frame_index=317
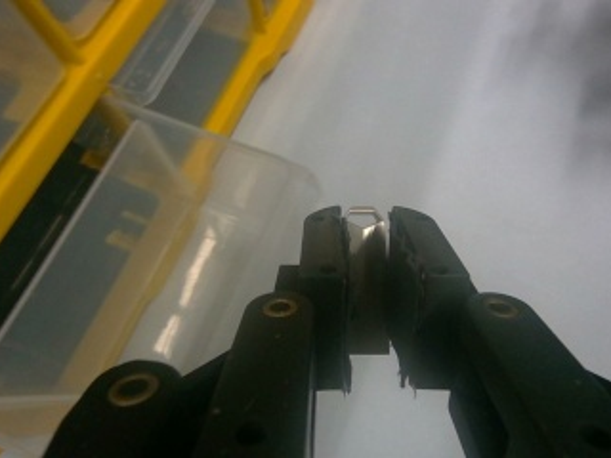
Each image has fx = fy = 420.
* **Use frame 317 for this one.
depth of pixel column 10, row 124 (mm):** 139
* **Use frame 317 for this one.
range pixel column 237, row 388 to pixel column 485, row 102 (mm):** 276
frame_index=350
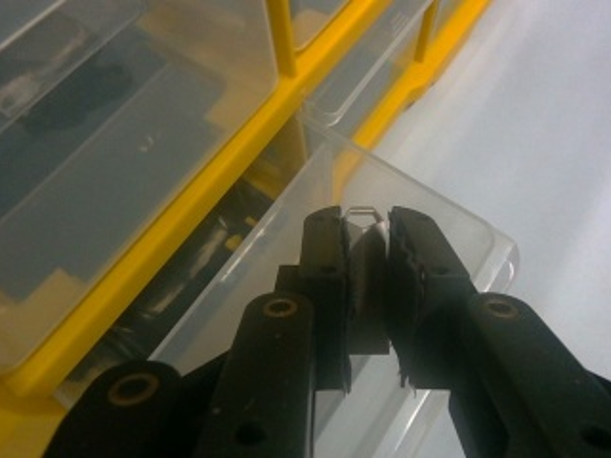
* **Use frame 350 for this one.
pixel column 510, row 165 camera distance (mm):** 252
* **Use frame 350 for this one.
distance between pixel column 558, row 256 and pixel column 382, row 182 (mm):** 148
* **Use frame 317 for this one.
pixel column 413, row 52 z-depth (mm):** 292
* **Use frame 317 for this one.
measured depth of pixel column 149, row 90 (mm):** 174
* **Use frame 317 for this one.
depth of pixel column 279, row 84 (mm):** 290
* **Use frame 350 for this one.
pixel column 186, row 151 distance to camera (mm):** 122
